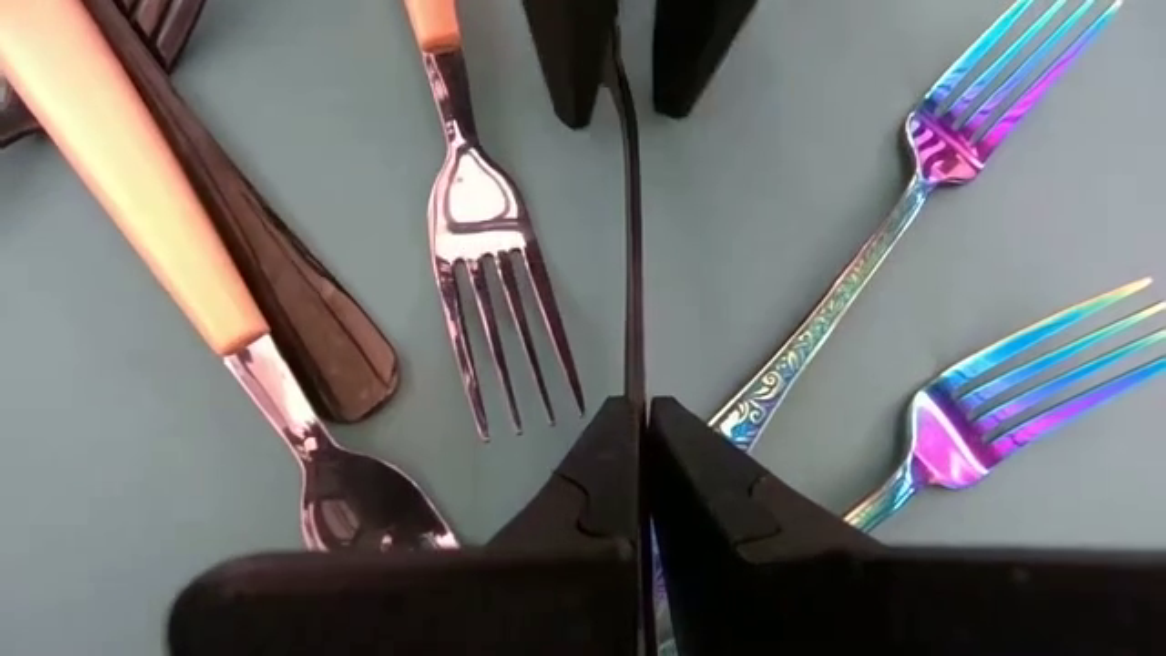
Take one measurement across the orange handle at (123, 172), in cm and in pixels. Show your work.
Physical span ≈ 1.7 cm
Endpoints: (93, 194), (166, 143)
Span in pixels = √((166 - 93)² + (194 - 143)²) = 89 px
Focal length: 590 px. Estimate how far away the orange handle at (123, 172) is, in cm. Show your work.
Depth = focal length × physical span / span in pixels = 590 × 1.7 / 89 = 11.3 cm
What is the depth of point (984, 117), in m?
0.165
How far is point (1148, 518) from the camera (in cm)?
14.5
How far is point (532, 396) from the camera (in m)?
0.129
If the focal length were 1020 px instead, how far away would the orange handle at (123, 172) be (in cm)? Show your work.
Depth = focal length × physical span / span in pixels = 1020 × 1.7 / 89 = 19.5 cm
